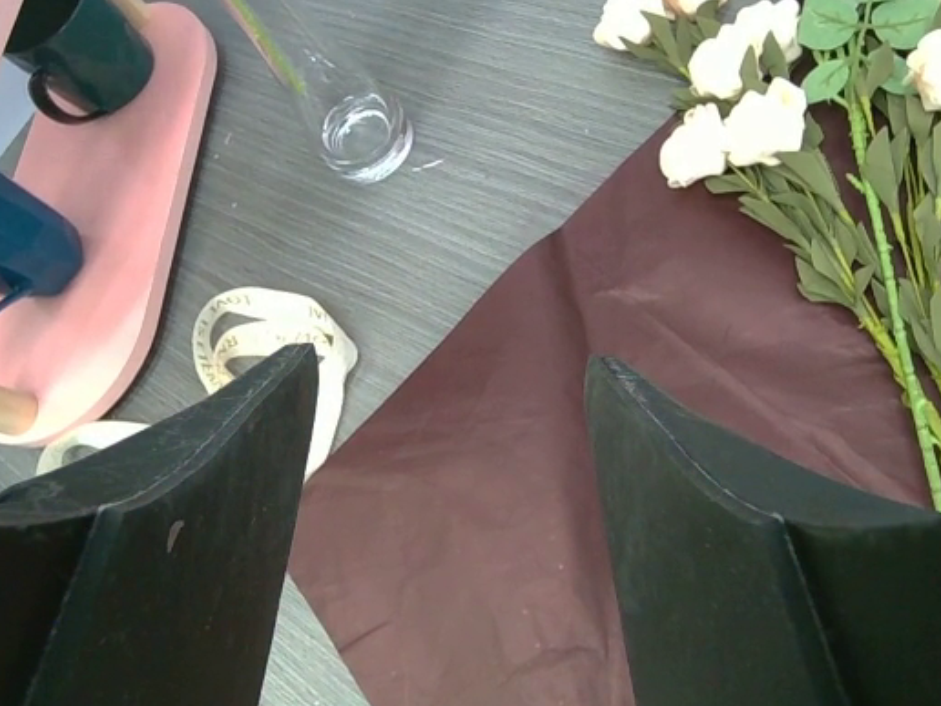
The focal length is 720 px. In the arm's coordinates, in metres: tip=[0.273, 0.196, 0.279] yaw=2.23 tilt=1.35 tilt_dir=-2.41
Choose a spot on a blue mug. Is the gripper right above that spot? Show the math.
Blue mug: pixel (2, 243)
Spot straight below the gripper: (616, 532)
Error right in the picture ≈ -0.373 m
Error up in the picture ≈ 0.183 m
Picture right, in the arm's axes = (cos(yaw), sin(yaw)) = (cos(2.23), sin(2.23)) = (-0.612, 0.790)
Picture up, in the arm's axes = (-sin(yaw), cos(yaw)) = (-0.790, -0.612)
Move = error right * picture right + error up * picture up = -0.373 * (-0.612, 0.790) + 0.183 * (-0.790, -0.612) = (0.084, -0.407) m
Target = tip + move = (0.273, 0.196) + (0.084, -0.407) = (0.357, -0.211) m
Distance to move = sqrt(0.084^2 + (-0.407)^2) = 0.416 m
Lined up (within 0.02 m)? 0.416 >= 0.02, so no
